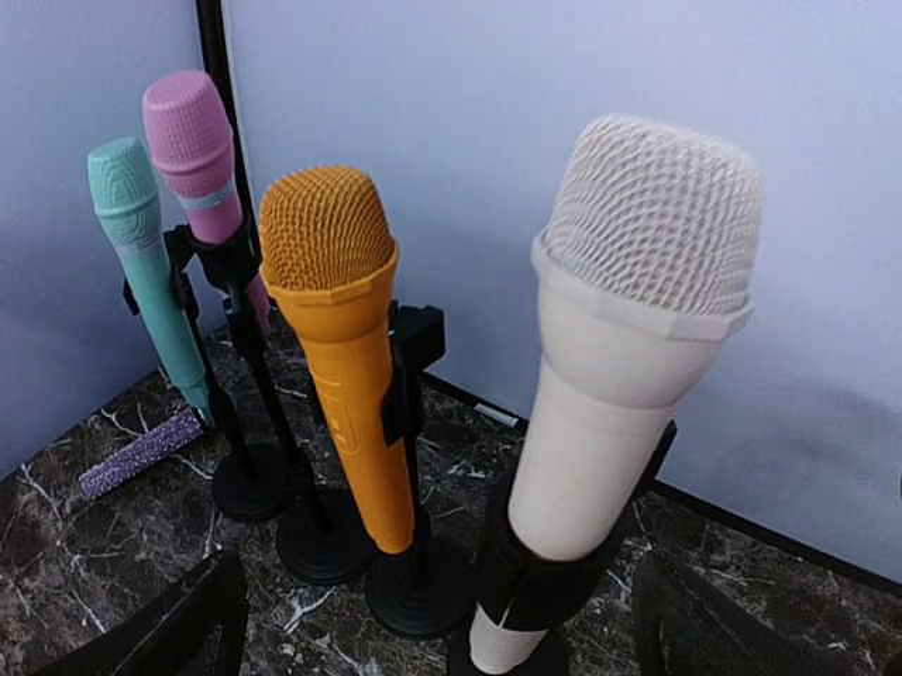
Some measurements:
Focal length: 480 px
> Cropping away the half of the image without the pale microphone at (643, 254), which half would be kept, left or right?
right
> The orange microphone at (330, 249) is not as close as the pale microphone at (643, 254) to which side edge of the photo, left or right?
right
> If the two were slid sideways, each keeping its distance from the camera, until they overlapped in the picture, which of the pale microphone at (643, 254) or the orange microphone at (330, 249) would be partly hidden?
the orange microphone
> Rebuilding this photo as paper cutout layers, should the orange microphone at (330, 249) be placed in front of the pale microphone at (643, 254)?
no
